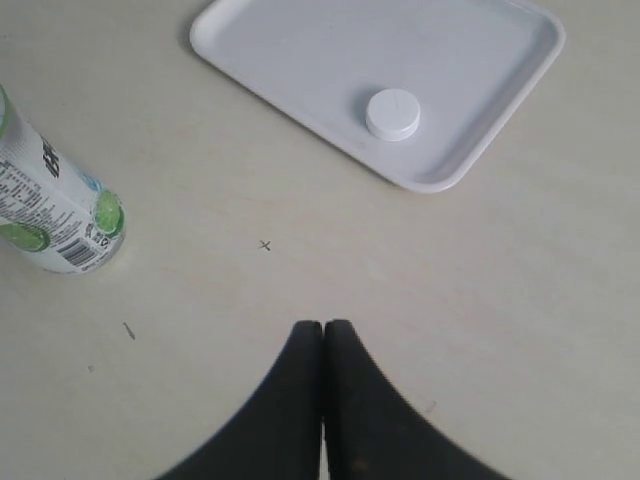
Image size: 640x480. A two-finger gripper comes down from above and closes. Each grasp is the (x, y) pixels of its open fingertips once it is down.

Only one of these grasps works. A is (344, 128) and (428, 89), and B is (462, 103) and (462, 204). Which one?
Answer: A

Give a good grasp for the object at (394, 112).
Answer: [[352, 116], [433, 118]]

